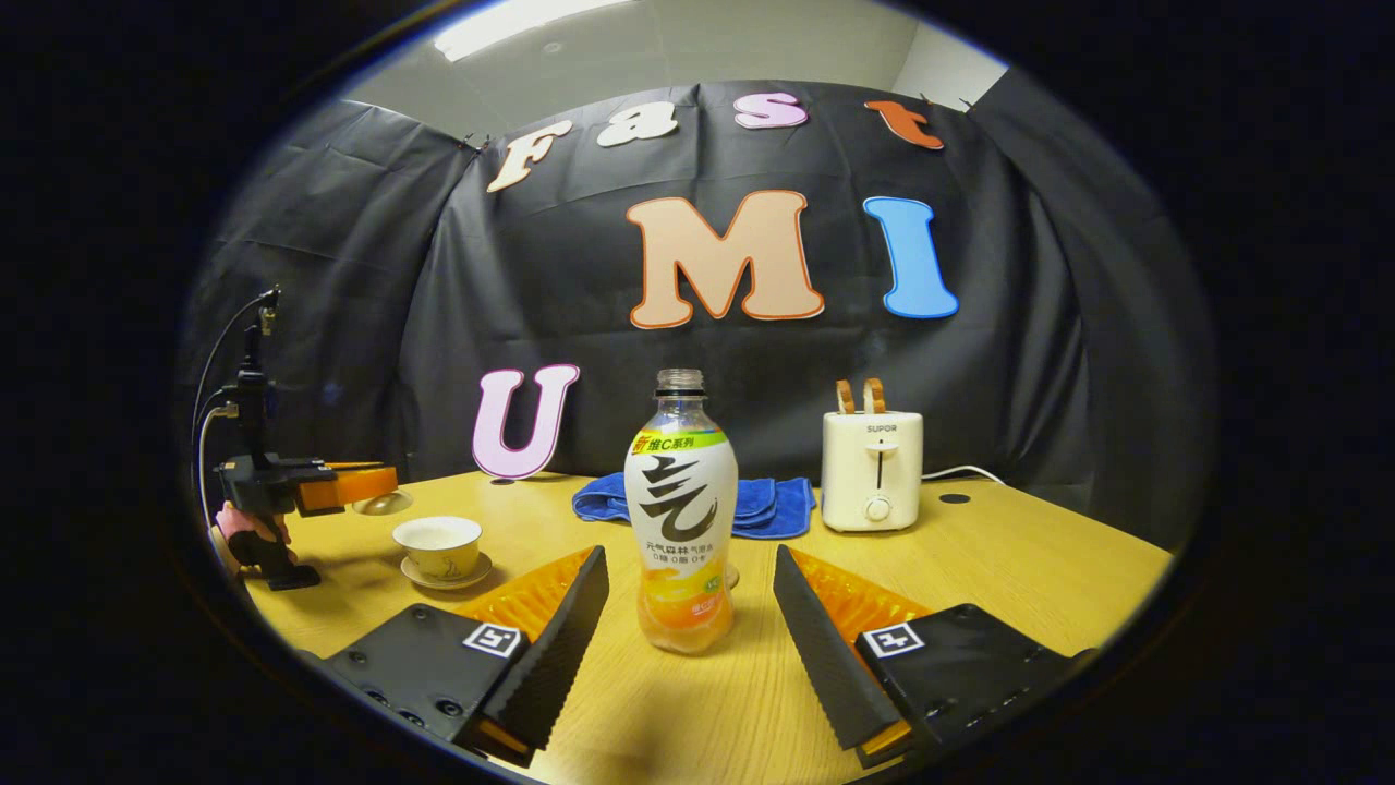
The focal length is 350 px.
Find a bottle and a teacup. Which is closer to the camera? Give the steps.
Bottle: pixel (680, 461), depth ~ 15.8 cm
Teacup: pixel (438, 538), depth ~ 23.3 cm
Compare the depths: 15.8 < 23.3
Closer: bottle
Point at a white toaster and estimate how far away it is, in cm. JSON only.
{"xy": [869, 483], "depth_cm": 35.2}
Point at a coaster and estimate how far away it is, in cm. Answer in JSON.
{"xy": [482, 563], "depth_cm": 23.7}
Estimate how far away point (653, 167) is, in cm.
63.6
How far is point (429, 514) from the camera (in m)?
0.407
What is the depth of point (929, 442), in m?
0.520
